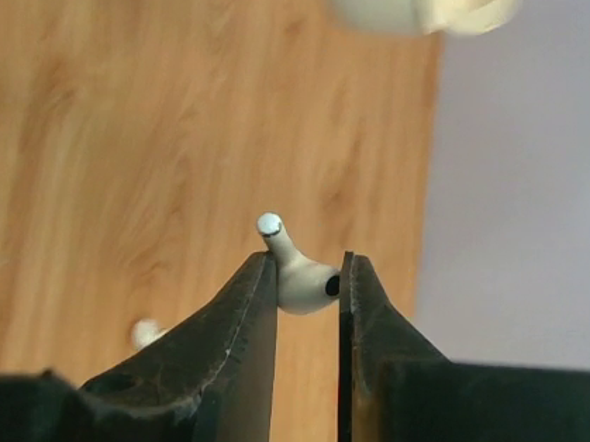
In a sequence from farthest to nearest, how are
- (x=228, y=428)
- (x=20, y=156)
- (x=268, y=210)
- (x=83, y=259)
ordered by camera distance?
(x=268, y=210)
(x=83, y=259)
(x=20, y=156)
(x=228, y=428)

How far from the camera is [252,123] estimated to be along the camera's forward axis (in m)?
0.493

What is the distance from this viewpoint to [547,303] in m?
0.576

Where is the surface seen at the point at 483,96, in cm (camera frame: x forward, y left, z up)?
(66.2, -21.2, 14.0)

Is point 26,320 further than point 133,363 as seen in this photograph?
Yes

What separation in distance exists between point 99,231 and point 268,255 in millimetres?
283

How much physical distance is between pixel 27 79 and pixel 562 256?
48.4cm

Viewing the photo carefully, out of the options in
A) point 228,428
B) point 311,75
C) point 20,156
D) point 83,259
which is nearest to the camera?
point 228,428

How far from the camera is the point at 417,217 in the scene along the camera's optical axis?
0.673 meters

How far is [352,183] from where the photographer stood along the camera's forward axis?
58.8 cm

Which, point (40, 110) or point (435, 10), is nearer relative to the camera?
point (435, 10)

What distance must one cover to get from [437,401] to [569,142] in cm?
62.2

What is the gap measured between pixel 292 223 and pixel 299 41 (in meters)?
0.161

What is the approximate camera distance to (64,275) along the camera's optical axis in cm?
38.3

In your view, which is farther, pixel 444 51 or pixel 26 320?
pixel 444 51

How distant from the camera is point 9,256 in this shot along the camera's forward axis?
0.358 m

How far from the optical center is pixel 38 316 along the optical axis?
1.220ft

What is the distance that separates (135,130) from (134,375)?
35.8 centimetres

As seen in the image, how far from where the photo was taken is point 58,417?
0.136 ft

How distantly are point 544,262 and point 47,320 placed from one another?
449mm

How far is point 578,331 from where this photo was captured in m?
0.553

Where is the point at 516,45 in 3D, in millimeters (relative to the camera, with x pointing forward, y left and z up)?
(645, -243, 193)

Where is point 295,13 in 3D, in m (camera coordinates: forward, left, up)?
(0.526, 0.000, 0.183)
